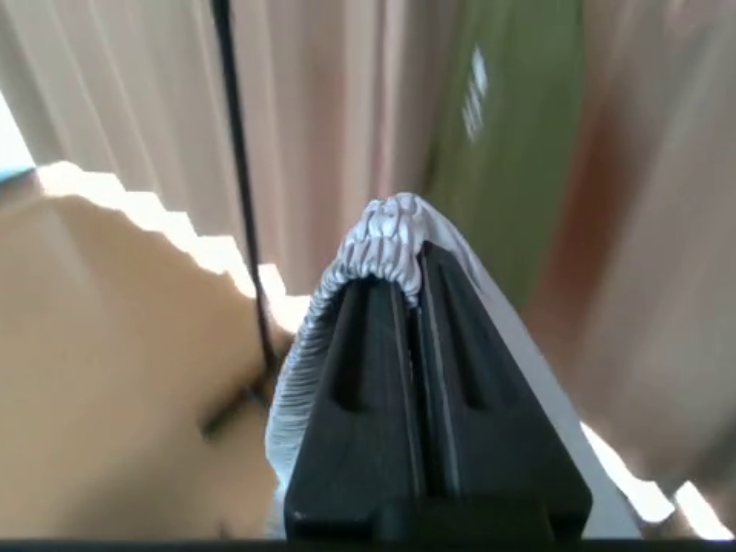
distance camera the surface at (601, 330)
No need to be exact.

840 mm

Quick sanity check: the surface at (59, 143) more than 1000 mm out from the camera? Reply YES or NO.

YES

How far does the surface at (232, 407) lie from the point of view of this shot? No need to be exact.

1037 mm

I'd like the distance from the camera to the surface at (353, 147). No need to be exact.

815 mm

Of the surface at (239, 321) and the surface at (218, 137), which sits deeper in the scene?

the surface at (239, 321)

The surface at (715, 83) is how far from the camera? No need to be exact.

551 mm

